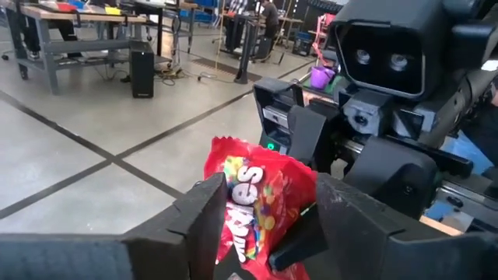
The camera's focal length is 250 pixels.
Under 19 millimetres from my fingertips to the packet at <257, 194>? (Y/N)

Y

